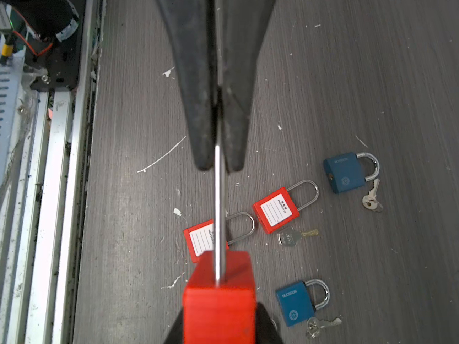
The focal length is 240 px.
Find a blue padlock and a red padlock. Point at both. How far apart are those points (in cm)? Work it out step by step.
Blue padlock: at (343, 167), depth ≈ 31.1 cm
Red padlock: at (276, 209), depth ≈ 29.2 cm
Gap in the image plane ≈ 10.4 cm
Depth gap = 31.1 − 29.2 = 1.9 cm
Distance = √(gap in the image plane² + depth gap²) = √(10.4² + 1.9²) = 10.6 cm
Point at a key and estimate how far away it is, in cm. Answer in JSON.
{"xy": [316, 325], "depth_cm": 28.2}
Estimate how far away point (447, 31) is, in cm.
38.6
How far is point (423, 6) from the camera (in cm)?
39.5
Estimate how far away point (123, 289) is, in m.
0.286
